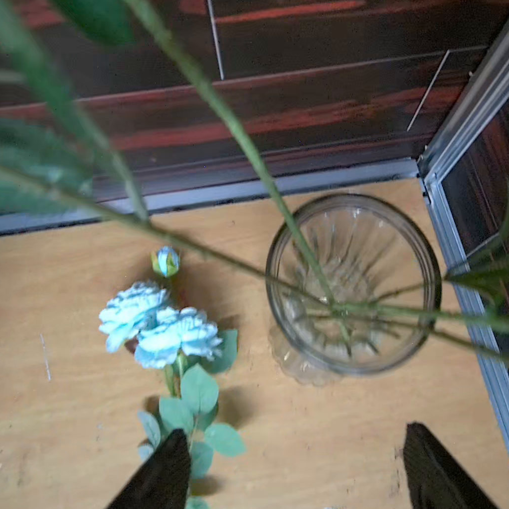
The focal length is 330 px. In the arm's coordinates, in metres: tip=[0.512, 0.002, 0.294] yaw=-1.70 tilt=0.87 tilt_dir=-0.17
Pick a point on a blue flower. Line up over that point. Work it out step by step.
Blue flower: at (126, 317)
Going straight down, the gripper lands at: (277, 418)
Offset right in the picture ≈ -0.150 m
Offset up in the picture ≈ 0.083 m
Picture right, in the arm's axes = (cos(yaw), sin(yaw)) = (cos(-1.70), sin(-1.70)) = (-0.129, -0.992)
Picture up, in the arm's axes = (-sin(yaw), cos(yaw)) = (0.992, -0.129)
Move = offset right × picture right + offset up × picture up = -0.150 × (-0.129, -0.992) + 0.083 × (0.992, -0.129) = (0.102, 0.138) m
Goal = tip + move = (0.512, 0.002) + (0.102, 0.138) = (0.614, 0.140) m
Distance to move = √(0.102² + 0.138²) = 0.172 m
Already lined up (within 0.02 m)? 0.172 ≥ 0.02, so no
